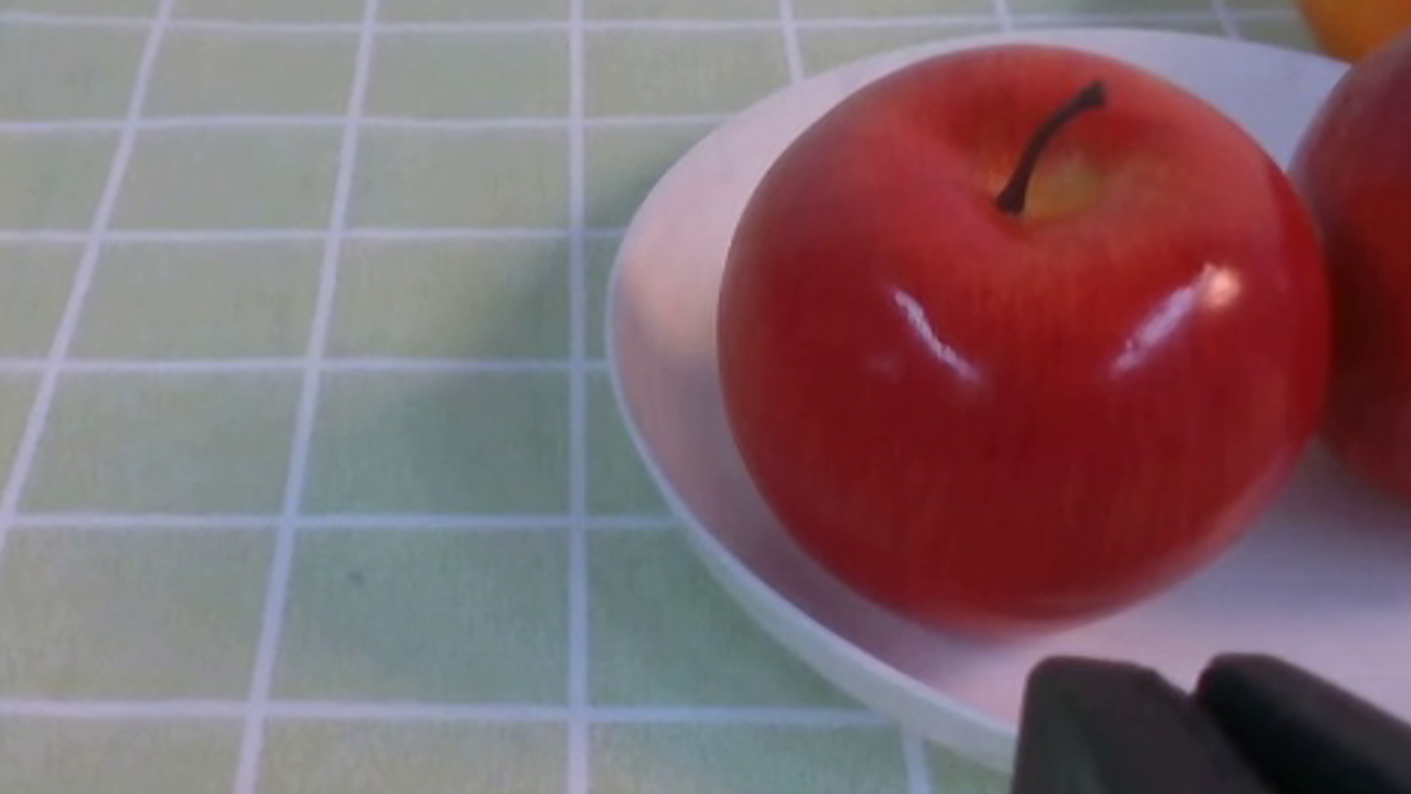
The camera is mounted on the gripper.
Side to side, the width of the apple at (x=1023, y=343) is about 8 cm.
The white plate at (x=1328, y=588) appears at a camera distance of 28 cm.
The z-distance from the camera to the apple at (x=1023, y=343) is 22 cm.
